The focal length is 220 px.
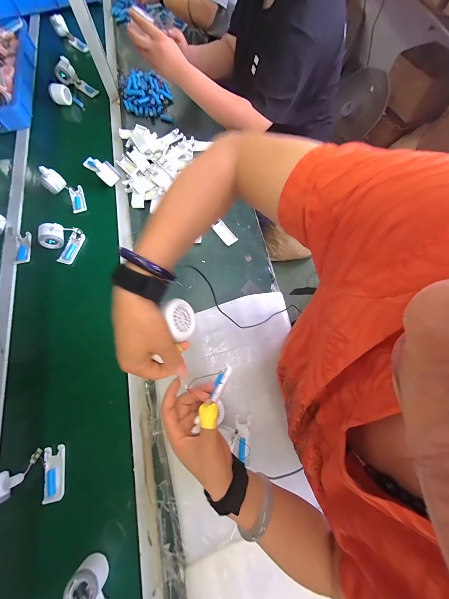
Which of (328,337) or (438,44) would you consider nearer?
(328,337)

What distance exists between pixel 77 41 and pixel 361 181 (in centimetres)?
151.7

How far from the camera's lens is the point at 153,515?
18.00 inches

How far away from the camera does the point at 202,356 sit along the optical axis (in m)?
0.56

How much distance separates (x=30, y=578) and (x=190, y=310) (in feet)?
2.34

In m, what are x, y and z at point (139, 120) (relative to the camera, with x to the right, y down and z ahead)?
(-0.328, -0.686, 0.829)

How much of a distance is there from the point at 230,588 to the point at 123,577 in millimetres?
214

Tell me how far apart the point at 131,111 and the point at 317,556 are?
4.222 ft

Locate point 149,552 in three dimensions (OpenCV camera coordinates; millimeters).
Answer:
(-151, 512, 438)

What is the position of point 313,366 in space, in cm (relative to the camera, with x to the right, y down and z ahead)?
(10.0, 7.5, 24.1)

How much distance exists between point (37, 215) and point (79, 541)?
963 millimetres

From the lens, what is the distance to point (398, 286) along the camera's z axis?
6.11 inches

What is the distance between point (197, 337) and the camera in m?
0.57

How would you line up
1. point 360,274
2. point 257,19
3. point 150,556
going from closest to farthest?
1. point 360,274
2. point 150,556
3. point 257,19

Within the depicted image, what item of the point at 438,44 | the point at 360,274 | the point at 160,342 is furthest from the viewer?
the point at 438,44

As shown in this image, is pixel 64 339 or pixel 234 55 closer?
pixel 64 339

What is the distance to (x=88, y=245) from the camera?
0.81 m

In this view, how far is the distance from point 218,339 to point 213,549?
1.396ft

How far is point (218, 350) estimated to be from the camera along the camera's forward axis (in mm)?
570

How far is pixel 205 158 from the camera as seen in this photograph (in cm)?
22.6

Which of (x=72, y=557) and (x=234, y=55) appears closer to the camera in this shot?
(x=72, y=557)

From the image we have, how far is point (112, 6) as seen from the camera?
1.05 metres
